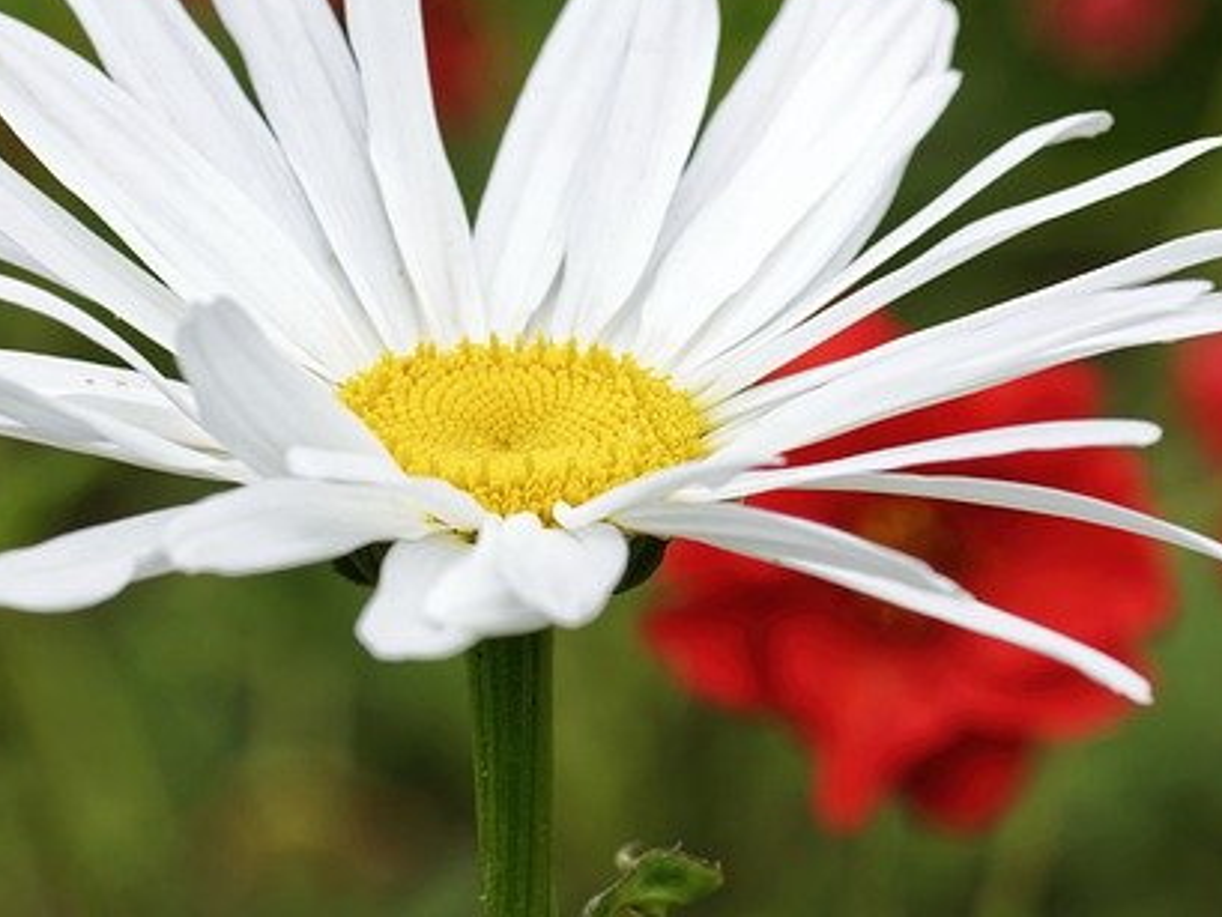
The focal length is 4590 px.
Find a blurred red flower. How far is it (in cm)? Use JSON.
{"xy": [909, 661], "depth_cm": 29.1}
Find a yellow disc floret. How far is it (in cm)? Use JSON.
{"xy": [527, 419], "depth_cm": 25.1}
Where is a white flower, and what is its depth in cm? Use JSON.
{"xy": [494, 309], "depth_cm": 27.3}
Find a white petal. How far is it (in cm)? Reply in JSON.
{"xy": [291, 58], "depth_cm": 26.7}
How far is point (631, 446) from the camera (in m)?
0.250
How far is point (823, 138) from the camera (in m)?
0.264
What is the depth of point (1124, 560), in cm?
29.6
